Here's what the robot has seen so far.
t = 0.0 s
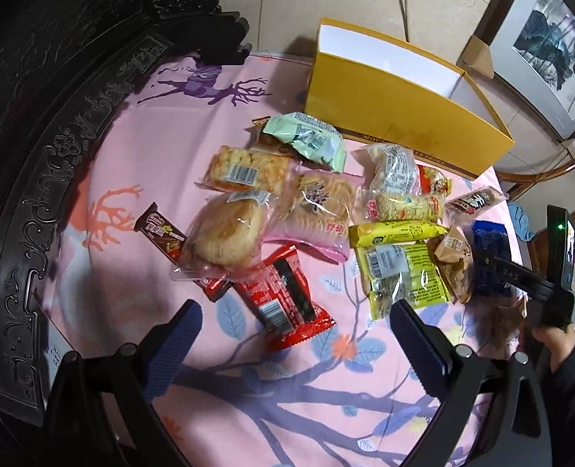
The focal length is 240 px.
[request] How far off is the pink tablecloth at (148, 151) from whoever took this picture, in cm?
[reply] About 26.7 centimeters
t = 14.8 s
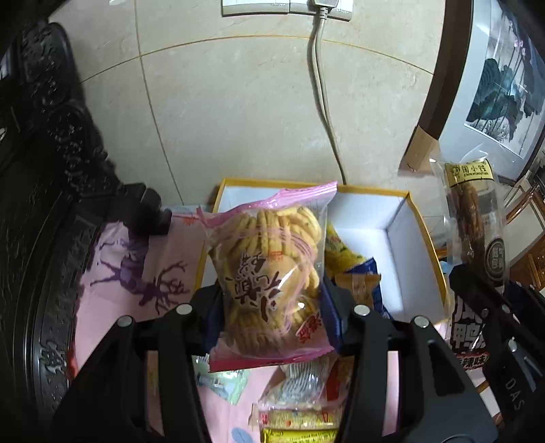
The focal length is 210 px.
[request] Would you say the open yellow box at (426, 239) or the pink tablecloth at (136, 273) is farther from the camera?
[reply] The pink tablecloth
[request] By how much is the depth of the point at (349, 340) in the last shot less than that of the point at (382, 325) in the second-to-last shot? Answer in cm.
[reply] 15.0 centimeters
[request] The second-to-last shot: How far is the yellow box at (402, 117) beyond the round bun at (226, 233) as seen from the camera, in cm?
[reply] About 6.7 centimeters
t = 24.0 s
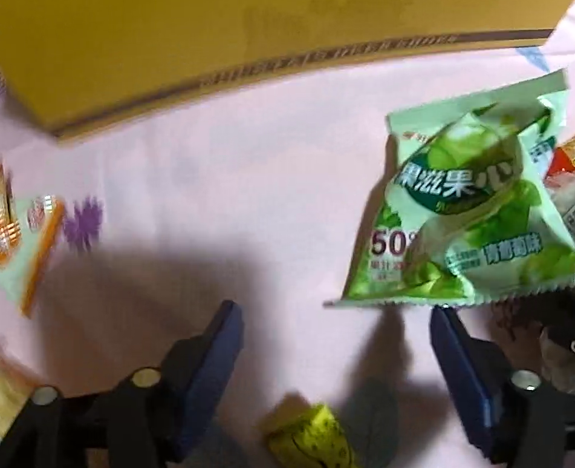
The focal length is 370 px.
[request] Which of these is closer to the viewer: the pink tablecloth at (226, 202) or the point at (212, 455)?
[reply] The point at (212, 455)
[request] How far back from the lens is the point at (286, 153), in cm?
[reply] About 17.2 centimeters
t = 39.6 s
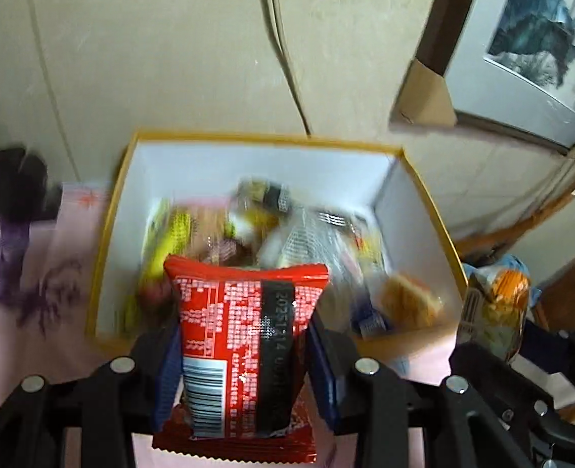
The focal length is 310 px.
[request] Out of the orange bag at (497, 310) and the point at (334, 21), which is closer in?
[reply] The orange bag at (497, 310)
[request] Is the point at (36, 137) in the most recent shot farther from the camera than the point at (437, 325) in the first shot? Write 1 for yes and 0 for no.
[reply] 1
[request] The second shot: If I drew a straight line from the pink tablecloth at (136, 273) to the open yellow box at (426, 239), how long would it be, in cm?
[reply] About 50.5 centimeters
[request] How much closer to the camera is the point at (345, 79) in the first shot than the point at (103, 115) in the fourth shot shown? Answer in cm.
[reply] 10.1 centimeters
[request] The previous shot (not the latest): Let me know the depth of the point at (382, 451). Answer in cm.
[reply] About 12.8 centimeters
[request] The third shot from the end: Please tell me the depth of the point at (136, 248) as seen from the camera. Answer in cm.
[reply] About 36.3 centimeters
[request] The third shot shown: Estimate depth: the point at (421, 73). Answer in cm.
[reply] About 18.6 centimeters
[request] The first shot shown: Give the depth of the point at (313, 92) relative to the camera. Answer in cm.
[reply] About 25.0 centimeters
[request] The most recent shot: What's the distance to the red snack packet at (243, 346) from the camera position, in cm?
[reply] About 10.5 centimeters
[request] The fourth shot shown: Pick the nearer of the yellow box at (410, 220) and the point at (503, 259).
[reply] The yellow box at (410, 220)
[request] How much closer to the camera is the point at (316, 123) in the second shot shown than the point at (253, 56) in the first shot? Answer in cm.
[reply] 8.6 centimeters
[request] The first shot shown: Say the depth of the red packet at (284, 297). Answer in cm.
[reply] About 19.2 centimeters
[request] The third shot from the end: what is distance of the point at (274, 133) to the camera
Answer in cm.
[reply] About 32.7 centimeters
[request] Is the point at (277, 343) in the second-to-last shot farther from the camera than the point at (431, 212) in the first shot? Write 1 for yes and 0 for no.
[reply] 0
